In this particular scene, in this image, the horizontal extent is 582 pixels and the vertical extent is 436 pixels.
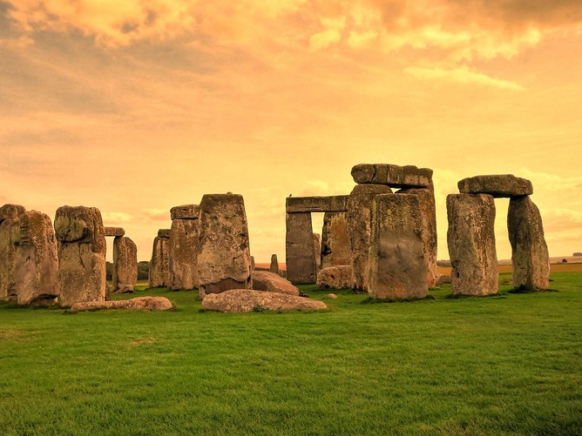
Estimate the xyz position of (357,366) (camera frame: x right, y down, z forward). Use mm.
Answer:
(866, 1950, 7025)

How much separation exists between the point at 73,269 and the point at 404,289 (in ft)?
32.2

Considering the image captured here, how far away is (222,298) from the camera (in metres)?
13.7

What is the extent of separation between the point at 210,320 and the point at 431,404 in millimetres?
7065

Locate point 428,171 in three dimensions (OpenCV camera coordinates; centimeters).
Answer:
(564, -193, 2243)

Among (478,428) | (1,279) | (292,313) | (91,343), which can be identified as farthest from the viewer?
(1,279)

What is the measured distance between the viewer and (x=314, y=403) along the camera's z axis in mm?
5367

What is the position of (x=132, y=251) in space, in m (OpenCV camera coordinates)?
(-8.36, 1.76, 27.75)

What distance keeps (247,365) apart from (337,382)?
1.49 meters

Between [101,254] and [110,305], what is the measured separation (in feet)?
8.65

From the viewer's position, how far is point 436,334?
9519mm

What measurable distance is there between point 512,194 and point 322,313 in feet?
27.0

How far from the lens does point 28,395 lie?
19.3 ft

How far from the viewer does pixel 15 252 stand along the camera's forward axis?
1774 centimetres

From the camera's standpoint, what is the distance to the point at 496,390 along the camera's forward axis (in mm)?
5801

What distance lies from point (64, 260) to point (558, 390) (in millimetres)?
14052

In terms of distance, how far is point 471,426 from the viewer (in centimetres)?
466

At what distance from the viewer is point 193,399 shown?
5.54 meters

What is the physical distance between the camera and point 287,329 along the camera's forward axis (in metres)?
10.1

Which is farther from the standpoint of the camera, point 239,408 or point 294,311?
point 294,311

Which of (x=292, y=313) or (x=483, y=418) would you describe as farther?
(x=292, y=313)

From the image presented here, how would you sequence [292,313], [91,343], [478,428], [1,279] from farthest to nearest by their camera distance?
[1,279], [292,313], [91,343], [478,428]

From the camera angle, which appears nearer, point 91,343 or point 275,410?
point 275,410
